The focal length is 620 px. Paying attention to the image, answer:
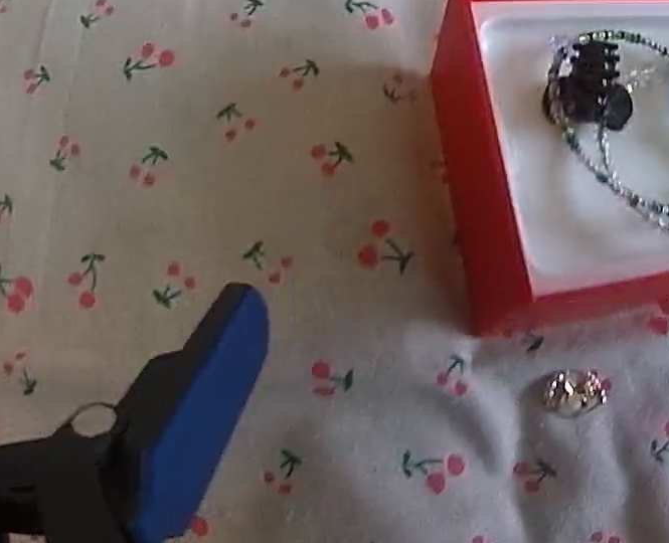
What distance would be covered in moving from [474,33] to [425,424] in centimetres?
10.8

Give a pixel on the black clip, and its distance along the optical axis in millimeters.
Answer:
(589,93), 141 millimeters

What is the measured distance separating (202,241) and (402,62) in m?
0.09

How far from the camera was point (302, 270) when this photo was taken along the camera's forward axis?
0.18 m

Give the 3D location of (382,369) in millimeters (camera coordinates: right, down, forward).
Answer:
(13, 27, 170)

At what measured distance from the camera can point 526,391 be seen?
0.18m

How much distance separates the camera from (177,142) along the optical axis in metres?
0.19

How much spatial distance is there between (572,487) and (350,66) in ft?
0.49

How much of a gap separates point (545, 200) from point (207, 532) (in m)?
0.13

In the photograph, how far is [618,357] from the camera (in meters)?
0.18

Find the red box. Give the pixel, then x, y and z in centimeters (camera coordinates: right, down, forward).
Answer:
[488, 263], at (3.9, -0.2, 15.5)

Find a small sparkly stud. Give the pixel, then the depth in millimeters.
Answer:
(573, 391), 176 millimeters

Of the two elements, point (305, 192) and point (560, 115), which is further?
point (305, 192)

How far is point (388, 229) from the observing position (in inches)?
7.07

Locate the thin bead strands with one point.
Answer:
(657, 209)

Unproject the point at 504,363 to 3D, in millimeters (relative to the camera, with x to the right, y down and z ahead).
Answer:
(49, 28, 177)

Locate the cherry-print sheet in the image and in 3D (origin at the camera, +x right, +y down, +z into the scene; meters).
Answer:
(96, 103), at (-0.083, -0.052, 0.194)

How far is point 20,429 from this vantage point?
17.1 cm

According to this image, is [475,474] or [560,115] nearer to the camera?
[560,115]

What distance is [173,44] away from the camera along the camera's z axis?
0.643ft

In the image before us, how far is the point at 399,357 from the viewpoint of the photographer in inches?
6.72

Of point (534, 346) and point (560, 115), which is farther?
point (534, 346)
